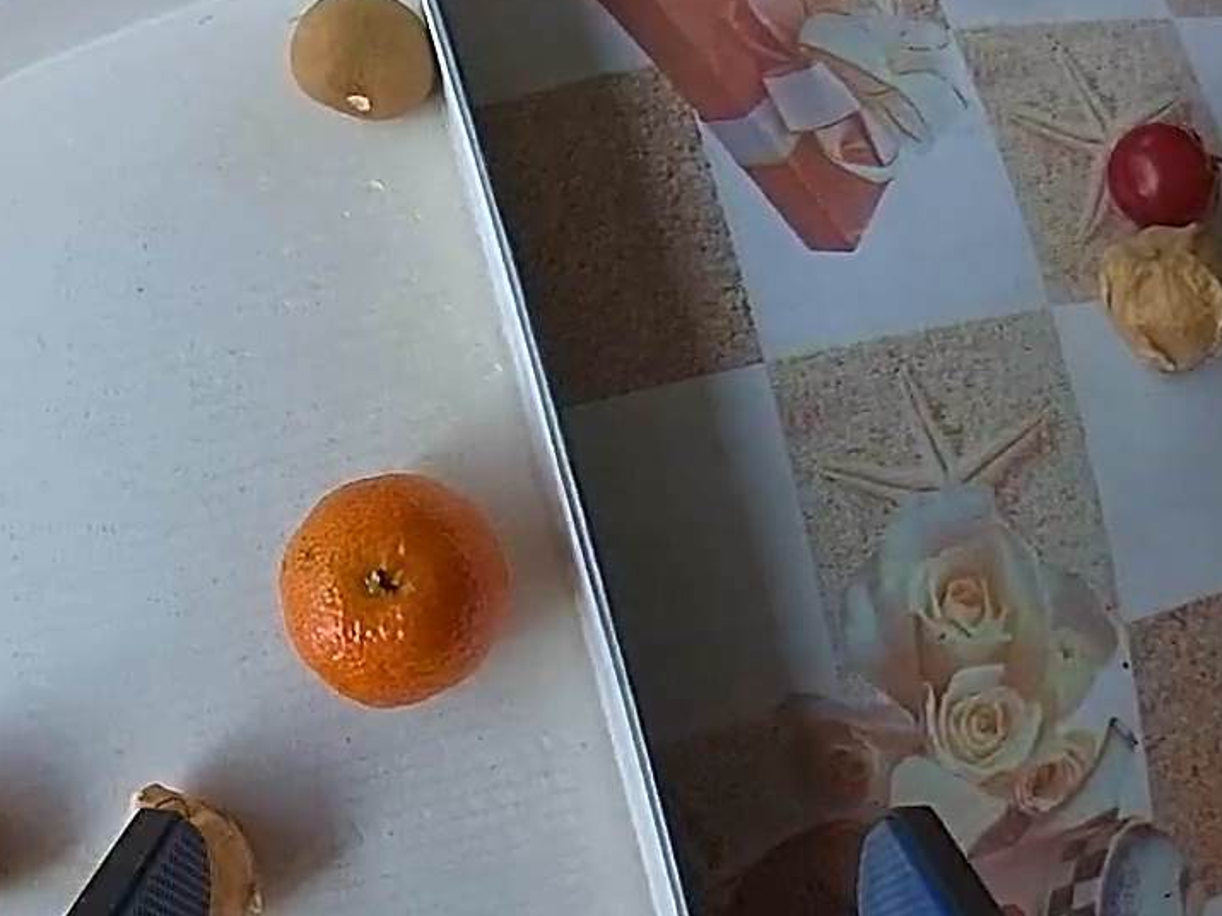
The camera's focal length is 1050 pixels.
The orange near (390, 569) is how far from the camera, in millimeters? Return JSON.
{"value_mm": 156}
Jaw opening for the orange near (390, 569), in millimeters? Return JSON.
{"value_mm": 36}
